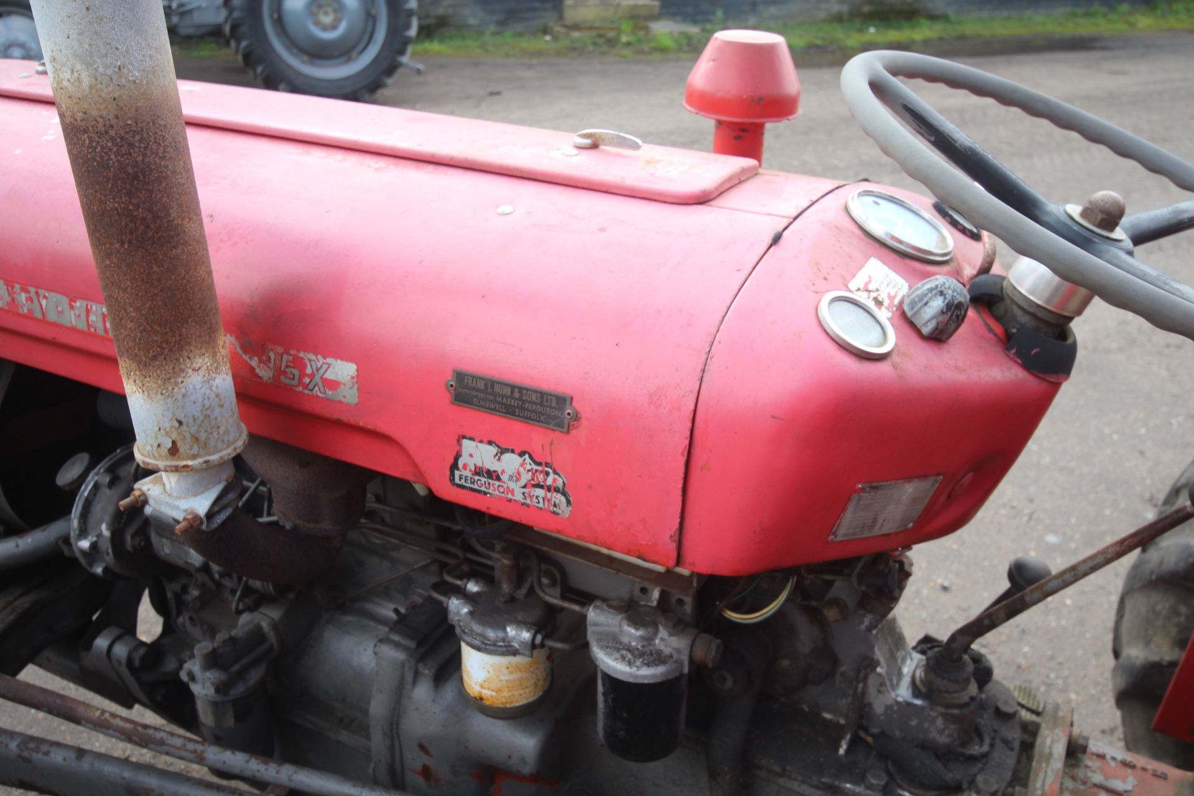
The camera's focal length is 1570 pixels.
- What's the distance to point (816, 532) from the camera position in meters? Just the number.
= 1.20
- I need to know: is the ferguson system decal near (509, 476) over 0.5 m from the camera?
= yes
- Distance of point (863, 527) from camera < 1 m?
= no
